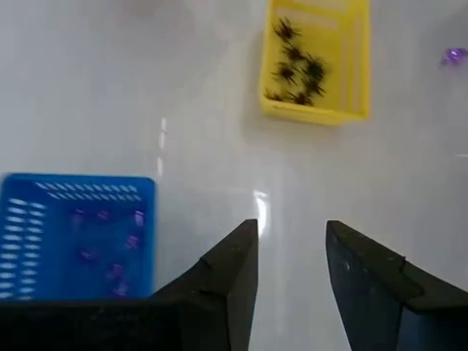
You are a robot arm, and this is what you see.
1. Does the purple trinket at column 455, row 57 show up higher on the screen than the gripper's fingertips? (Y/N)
Y
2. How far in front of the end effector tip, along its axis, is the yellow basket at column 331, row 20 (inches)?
about 12.7 in
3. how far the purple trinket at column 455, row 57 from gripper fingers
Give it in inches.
about 17.5 in
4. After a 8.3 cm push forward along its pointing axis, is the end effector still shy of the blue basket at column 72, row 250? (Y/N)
Y
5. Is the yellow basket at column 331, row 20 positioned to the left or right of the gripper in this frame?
right
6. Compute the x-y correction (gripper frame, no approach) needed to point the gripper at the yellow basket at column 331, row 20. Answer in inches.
2.7 in right / 4.1 in up
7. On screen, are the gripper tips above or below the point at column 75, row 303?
above
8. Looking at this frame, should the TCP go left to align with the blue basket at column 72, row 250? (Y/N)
Y
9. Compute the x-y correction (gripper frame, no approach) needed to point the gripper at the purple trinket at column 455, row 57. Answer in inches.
9.8 in right / 2.6 in up
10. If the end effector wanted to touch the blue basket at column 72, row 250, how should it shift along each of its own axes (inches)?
7.3 in left / 4.0 in down / 5.8 in forward
